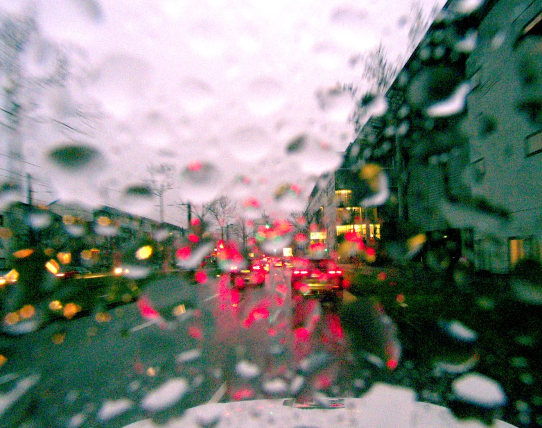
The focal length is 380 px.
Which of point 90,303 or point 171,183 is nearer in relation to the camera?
point 90,303

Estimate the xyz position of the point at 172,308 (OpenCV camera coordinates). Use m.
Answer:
(-3.12, 3.03, 12.26)

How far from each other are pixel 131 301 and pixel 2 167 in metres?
6.06

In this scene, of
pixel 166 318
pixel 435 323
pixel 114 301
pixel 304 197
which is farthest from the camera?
pixel 304 197

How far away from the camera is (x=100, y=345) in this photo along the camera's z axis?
708 cm

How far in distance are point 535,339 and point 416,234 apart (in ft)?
134

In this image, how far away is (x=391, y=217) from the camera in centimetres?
6996

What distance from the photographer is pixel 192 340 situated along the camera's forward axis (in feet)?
23.8

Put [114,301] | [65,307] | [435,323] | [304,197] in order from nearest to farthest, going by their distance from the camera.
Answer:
[435,323], [65,307], [114,301], [304,197]

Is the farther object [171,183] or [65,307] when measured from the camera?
[171,183]

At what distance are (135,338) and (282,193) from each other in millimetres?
39741

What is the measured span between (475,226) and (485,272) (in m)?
3.21

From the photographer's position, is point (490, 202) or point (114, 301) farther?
point (490, 202)

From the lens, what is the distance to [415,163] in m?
8.87

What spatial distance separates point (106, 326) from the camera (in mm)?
9057

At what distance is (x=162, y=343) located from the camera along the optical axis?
23.2 feet

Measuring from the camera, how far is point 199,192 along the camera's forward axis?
122ft

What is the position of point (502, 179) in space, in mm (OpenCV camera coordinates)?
(13838, -2011, 21652)

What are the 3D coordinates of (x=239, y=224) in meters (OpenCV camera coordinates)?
(-3.84, 1.56, 49.95)

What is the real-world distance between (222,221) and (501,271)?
34561 millimetres

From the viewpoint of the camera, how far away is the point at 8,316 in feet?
32.8

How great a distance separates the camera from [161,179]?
80.7ft

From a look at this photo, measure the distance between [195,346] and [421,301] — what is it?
657 cm
